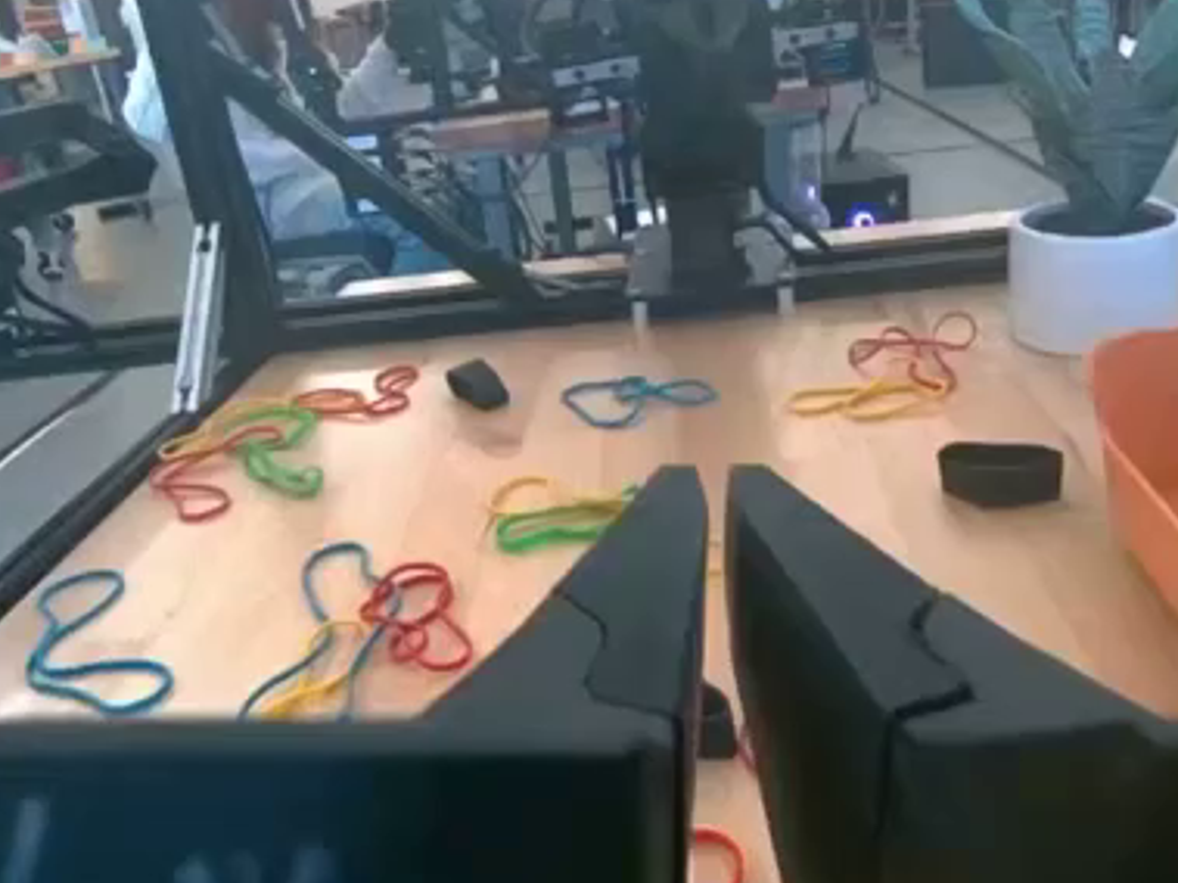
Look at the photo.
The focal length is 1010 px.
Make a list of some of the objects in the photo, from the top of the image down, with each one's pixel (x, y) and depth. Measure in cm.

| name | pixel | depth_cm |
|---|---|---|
| red rubber band | [927, 355] | 63.4 |
| red rubber band | [393, 383] | 70.4 |
| blue rubber band | [635, 393] | 63.2 |
| yellow rubber band | [871, 399] | 58.3 |
| yellow rubber band | [209, 433] | 65.8 |
| green rubber band | [259, 461] | 60.4 |
| red rubber band | [194, 499] | 57.2 |
| green rubber band | [520, 533] | 48.7 |
| red rubber band | [408, 638] | 41.9 |
| blue rubber band | [48, 679] | 42.3 |

